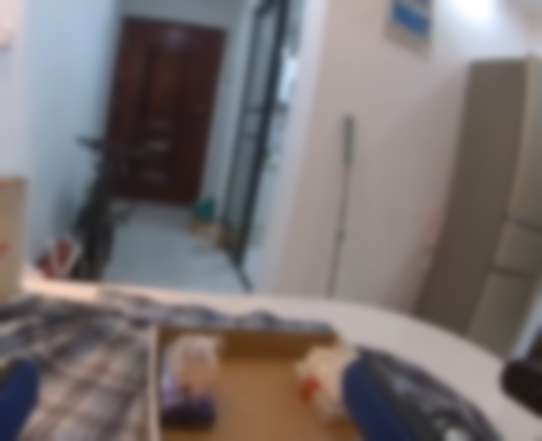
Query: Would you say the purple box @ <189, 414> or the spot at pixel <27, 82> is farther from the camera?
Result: the spot at pixel <27, 82>
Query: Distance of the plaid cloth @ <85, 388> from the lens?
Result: 303 millimetres
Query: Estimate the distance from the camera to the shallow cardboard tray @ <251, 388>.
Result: 375 millimetres
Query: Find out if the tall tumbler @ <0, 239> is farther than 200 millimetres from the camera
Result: yep
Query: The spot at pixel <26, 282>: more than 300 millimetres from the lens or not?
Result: yep
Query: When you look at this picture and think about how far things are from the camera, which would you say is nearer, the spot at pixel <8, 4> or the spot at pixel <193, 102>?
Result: the spot at pixel <8, 4>
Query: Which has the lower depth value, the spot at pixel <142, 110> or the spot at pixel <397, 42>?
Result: the spot at pixel <397, 42>
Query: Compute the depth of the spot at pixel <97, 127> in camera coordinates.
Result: 3372 millimetres
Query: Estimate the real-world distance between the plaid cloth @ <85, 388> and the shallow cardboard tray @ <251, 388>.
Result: 180 millimetres
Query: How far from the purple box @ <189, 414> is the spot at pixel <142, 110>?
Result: 4083 millimetres
